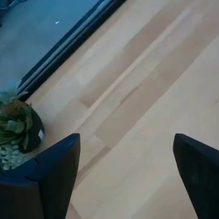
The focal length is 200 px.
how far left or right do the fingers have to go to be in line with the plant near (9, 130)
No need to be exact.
Left: 0.17 meters.
